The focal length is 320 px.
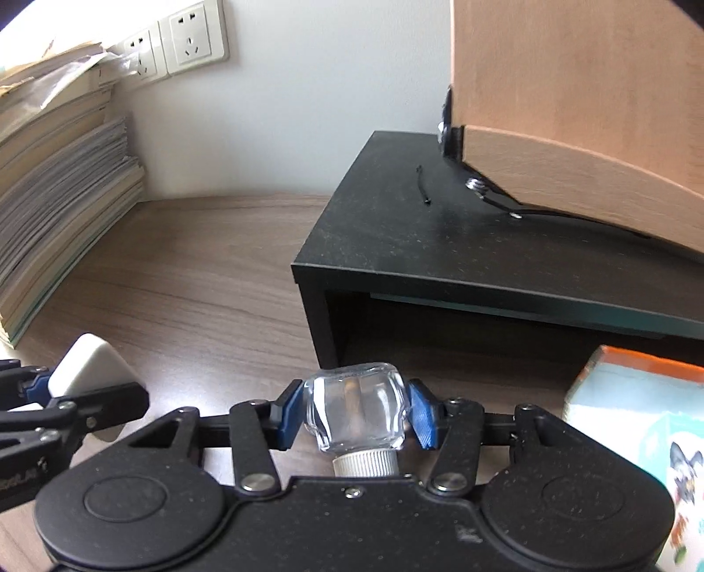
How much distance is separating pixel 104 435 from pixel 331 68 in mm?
327

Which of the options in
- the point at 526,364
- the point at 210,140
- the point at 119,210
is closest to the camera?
the point at 526,364

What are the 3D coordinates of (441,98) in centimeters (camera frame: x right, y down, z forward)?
(7.9, -18.8, 24.4)

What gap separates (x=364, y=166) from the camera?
7.76 inches

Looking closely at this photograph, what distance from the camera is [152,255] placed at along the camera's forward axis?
0.284 m

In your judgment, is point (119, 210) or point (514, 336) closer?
point (514, 336)

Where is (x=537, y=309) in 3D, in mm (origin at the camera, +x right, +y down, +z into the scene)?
(75, 1, 119)

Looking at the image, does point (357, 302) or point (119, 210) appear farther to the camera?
point (119, 210)

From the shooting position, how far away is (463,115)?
138 mm

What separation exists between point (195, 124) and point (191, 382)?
30.3 cm

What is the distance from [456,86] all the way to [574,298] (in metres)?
0.115

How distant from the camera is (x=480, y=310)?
0.671 feet

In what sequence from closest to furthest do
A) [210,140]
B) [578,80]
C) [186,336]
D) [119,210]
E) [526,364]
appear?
[578,80]
[526,364]
[186,336]
[210,140]
[119,210]

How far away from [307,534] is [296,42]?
34.4 centimetres

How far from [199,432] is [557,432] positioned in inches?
3.91

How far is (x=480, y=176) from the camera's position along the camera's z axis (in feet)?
0.464

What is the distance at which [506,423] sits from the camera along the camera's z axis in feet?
0.276

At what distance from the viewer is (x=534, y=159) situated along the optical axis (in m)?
0.128

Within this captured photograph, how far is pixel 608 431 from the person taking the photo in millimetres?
133

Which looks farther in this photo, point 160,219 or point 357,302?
point 160,219

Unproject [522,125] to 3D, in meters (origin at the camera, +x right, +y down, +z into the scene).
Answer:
(0.085, -0.092, 0.131)

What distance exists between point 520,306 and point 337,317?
3.46 inches

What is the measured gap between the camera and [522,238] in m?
0.137
